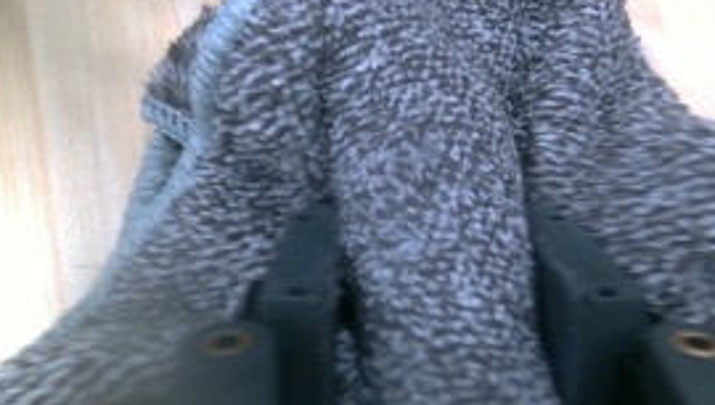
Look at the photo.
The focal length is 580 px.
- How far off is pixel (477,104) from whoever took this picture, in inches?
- That's 3.2 in.
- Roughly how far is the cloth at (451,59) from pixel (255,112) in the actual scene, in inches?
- Roughly 1.2 in in a straight line.
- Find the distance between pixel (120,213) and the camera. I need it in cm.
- About 13.0 cm from the camera.
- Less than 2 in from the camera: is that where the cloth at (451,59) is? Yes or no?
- No.
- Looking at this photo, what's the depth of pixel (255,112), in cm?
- 8.7 cm or so.
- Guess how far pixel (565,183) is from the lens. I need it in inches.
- Pixel (565,183) sits about 3.4 in away.
